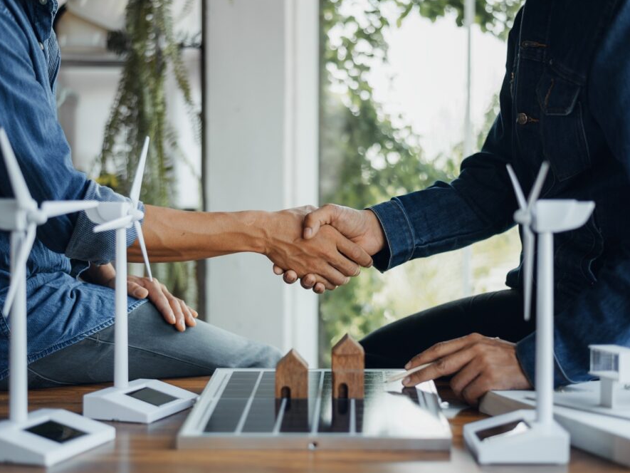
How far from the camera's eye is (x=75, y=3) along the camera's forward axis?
10.4 ft

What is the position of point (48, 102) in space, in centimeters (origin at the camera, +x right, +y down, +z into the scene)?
(-53, -26, 142)

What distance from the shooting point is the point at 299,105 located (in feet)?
10.2

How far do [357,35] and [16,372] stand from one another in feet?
9.28

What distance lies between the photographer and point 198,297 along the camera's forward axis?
3125 mm

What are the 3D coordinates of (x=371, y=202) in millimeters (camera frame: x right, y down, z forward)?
(279, -168, 3571)

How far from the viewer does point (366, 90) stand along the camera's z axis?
11.6 feet

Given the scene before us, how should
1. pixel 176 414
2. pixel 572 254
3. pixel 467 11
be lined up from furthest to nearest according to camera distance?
pixel 467 11 → pixel 572 254 → pixel 176 414

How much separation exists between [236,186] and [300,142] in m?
0.34

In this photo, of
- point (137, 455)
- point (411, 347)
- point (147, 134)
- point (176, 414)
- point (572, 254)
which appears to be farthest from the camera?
point (147, 134)

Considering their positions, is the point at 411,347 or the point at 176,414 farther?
the point at 411,347

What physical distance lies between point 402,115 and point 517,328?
187 centimetres

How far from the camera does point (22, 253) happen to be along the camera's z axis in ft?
3.13

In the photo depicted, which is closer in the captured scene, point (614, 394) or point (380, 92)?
point (614, 394)

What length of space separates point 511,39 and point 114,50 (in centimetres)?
192

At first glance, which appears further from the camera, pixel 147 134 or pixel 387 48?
pixel 387 48

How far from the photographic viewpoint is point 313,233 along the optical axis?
196 centimetres

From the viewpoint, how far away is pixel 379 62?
3.49m

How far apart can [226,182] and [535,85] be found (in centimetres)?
172

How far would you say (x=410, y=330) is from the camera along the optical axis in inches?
78.3

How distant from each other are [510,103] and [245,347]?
908 mm

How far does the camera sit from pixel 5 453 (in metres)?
0.98

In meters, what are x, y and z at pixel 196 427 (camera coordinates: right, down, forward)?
(-0.18, 0.28, 1.06)
